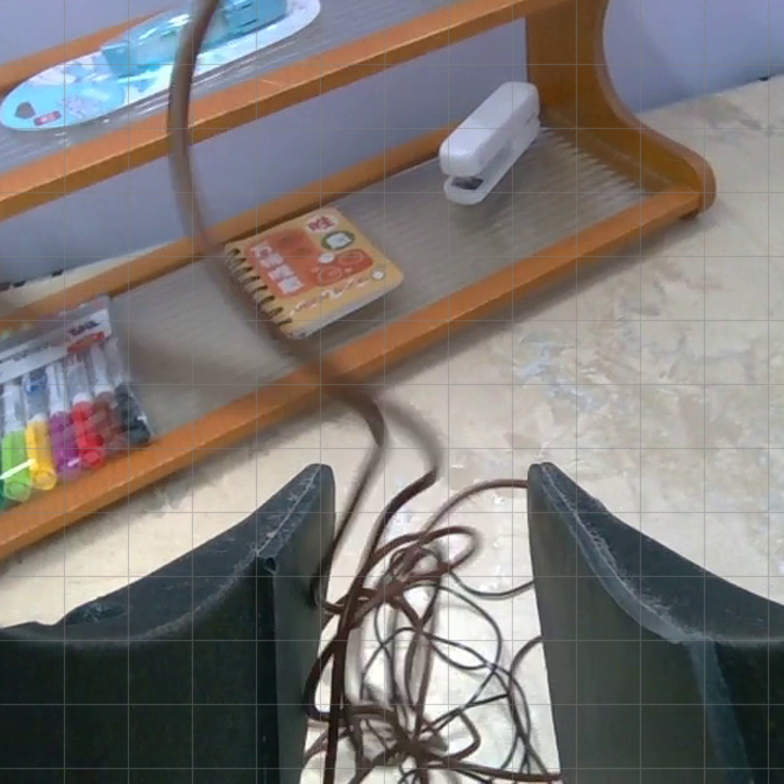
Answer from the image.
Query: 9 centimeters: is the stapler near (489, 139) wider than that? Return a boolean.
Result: false
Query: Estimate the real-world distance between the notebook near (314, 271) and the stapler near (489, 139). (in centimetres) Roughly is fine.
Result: 14 centimeters
